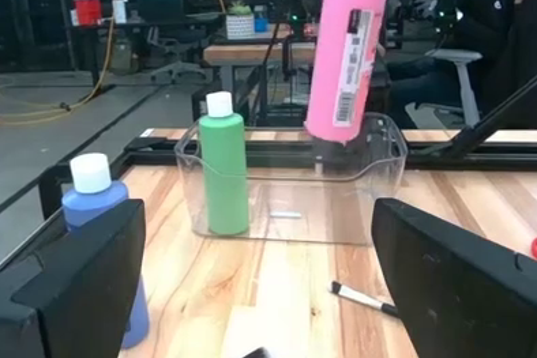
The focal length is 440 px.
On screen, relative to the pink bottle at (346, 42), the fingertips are lower.
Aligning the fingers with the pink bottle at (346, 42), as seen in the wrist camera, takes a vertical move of 0.009 meters up.
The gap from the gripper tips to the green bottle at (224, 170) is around 0.375 meters.
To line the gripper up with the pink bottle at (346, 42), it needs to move 0.086 meters right.
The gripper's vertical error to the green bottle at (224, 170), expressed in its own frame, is 0.140 meters down.
